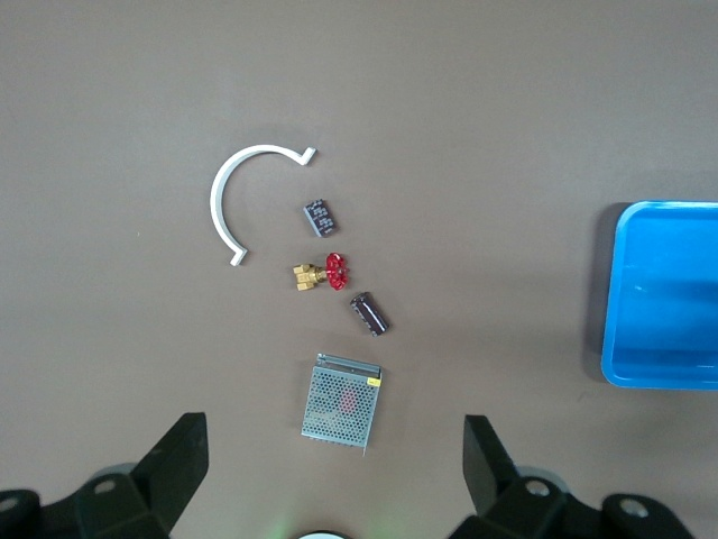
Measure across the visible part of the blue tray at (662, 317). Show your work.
Actual span ≈ 26.2 cm
Opposite edges: (659, 387), (664, 201)
Span in pixels = sqrt((664 - 659)^2 + (387 - 201)^2) = 186 px
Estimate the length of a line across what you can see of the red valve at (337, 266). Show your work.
Actual span ≈ 5.1 cm
Opposite edges: (337, 253), (337, 290)
Span in pixels = 290 - 253 = 37 px
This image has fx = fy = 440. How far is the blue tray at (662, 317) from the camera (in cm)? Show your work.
Distance = focal length * actual span / span in pixels = 440 * 26.2 / 186 = 62.0 cm
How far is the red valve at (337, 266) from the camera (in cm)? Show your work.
Distance = focal length * actual span / span in pixels = 440 * 5.1 / 37 = 60.6 cm
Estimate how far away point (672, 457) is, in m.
0.662
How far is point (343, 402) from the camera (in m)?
0.640
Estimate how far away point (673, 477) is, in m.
0.667
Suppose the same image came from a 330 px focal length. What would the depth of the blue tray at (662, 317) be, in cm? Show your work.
Distance = focal length * actual span / span in pixels = 330 * 26.2 / 186 = 46.5 cm
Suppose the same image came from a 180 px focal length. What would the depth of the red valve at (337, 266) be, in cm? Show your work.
Distance = focal length * actual span / span in pixels = 180 * 5.1 / 37 = 24.8 cm
